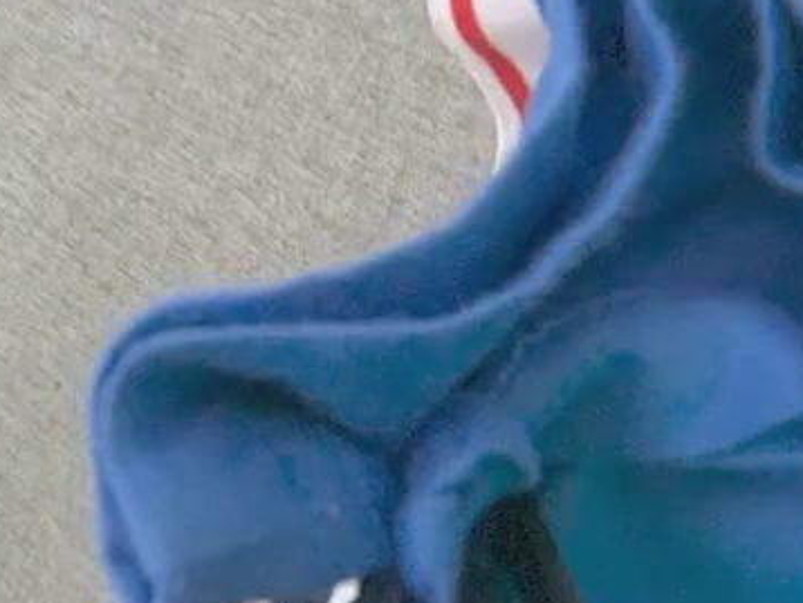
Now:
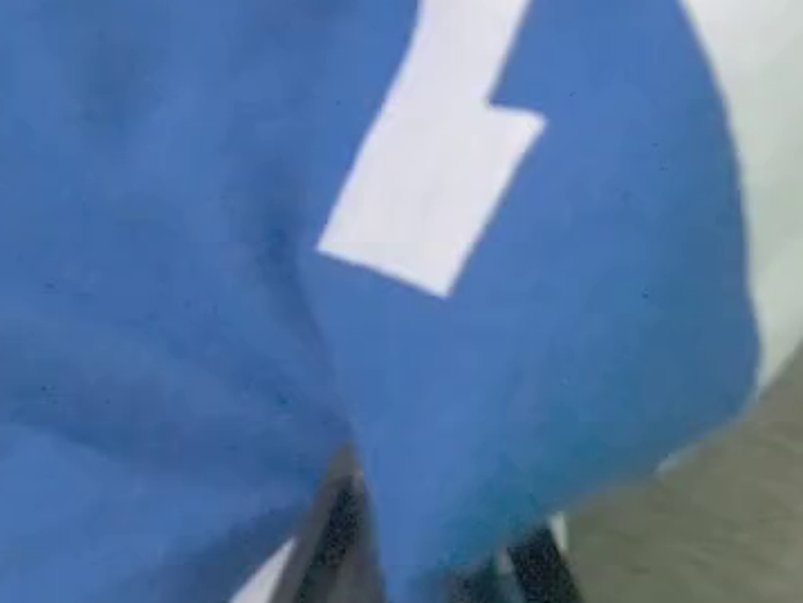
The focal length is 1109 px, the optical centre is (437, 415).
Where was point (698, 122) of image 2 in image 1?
moved
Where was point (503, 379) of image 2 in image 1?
moved
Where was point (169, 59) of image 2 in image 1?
out of view
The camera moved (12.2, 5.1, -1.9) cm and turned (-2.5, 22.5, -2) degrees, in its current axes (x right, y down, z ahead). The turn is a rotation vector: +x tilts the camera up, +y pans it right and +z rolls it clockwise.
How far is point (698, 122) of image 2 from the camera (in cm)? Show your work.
In image 1: it moved, so can't triangulate
Estimated depth ≈ 8.1 cm
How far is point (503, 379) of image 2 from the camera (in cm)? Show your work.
In image 1: it moved, so can't triangulate
Estimated depth ≈ 8.0 cm
